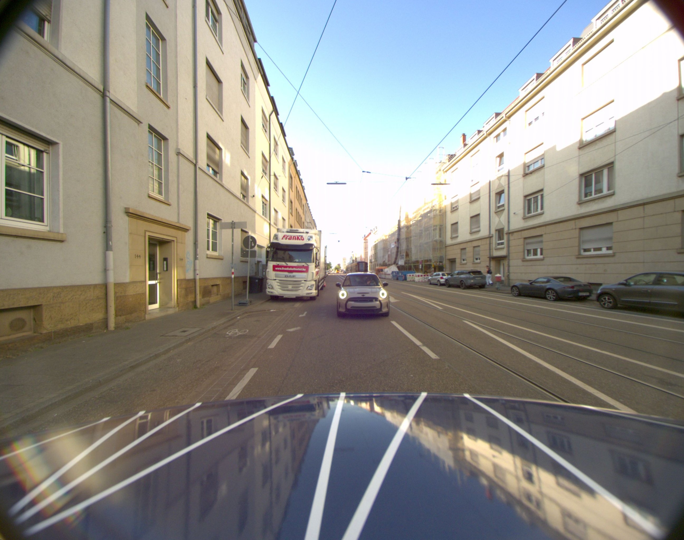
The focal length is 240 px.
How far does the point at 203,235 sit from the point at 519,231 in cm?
2166

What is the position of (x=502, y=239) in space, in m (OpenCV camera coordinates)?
(14.85, -3.06, 22.40)

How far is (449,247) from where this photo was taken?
99.9 ft

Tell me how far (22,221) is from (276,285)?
763 centimetres

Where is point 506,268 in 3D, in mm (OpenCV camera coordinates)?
(13856, -345, 20432)

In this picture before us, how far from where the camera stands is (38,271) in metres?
4.31

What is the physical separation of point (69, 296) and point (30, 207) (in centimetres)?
181

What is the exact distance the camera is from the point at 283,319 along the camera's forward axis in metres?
8.38

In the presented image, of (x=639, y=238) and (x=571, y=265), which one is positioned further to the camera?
(x=571, y=265)

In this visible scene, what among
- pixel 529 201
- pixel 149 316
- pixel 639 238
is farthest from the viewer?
pixel 529 201

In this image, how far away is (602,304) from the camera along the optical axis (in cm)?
981

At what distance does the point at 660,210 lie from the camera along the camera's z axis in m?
10.8

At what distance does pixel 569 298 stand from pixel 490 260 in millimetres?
11442

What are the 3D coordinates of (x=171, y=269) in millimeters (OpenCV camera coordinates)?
(-5633, -95, 7859)

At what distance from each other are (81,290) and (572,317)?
45.1 ft

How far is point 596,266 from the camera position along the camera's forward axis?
13.4 m

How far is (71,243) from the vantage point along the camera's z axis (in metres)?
4.85

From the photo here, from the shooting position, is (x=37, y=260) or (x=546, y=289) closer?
(x=37, y=260)

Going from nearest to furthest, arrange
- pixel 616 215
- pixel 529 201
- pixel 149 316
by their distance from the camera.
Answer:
pixel 149 316
pixel 616 215
pixel 529 201

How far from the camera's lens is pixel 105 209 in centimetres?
547

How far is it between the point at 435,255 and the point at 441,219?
5.33 m

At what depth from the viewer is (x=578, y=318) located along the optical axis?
8115 millimetres

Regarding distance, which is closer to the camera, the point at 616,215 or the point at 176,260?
the point at 176,260
